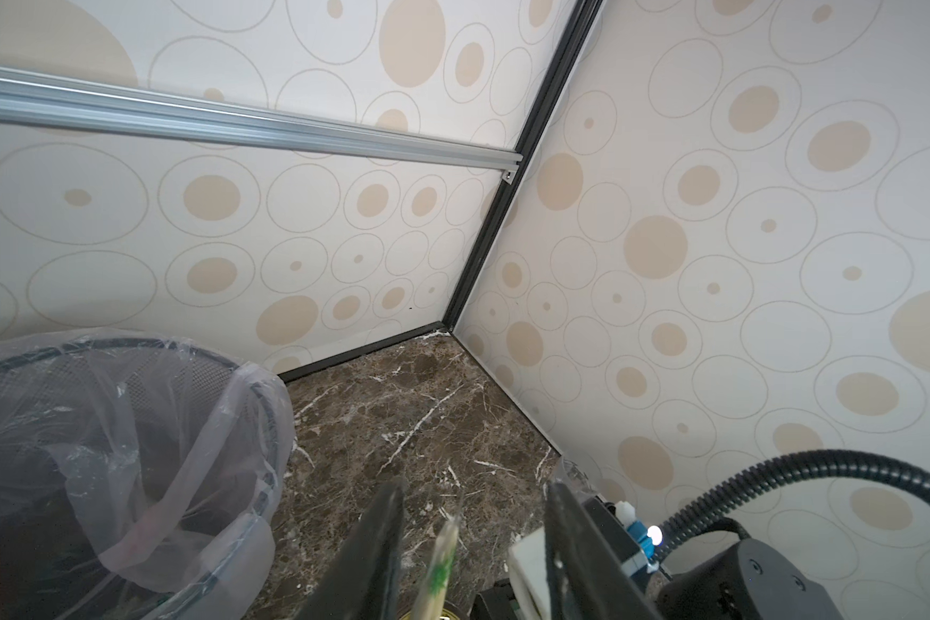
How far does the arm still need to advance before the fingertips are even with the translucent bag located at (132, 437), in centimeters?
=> 19.2 centimeters.
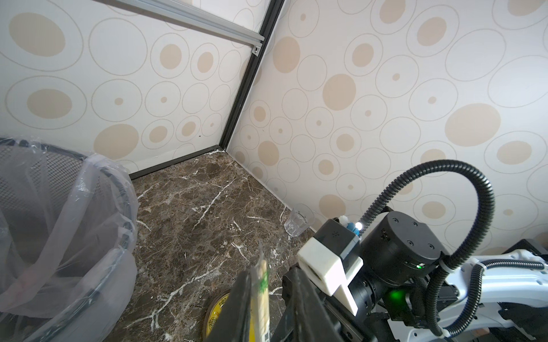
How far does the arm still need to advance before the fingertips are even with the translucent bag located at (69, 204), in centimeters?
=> 13.9 centimeters.
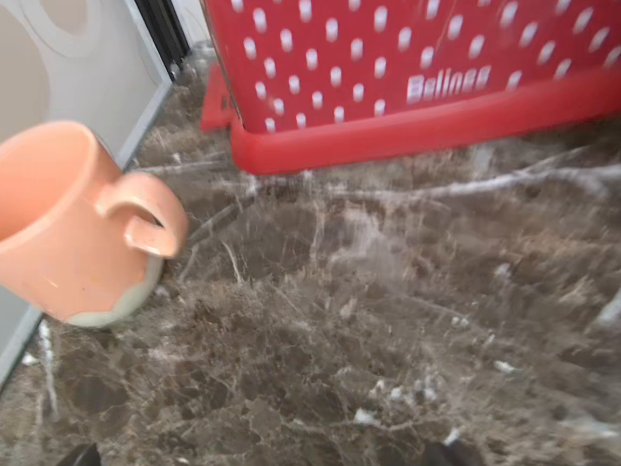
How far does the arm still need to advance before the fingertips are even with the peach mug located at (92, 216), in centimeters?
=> 11.1 centimeters.
